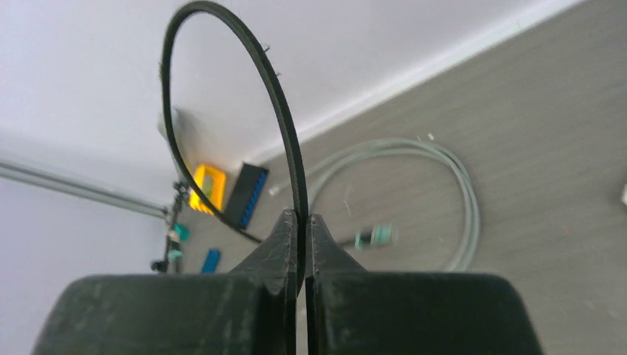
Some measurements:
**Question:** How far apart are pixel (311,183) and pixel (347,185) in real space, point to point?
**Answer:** About 79 millimeters.

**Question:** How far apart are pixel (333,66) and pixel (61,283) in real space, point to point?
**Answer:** About 735 millimeters.

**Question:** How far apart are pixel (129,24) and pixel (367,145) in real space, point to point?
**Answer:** About 400 millimeters.

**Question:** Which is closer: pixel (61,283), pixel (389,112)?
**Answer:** Pixel (389,112).

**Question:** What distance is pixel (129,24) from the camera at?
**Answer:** About 431 millimeters.

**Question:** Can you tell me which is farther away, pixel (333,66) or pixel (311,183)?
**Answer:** Pixel (311,183).

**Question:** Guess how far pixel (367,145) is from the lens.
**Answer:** About 564 millimeters.

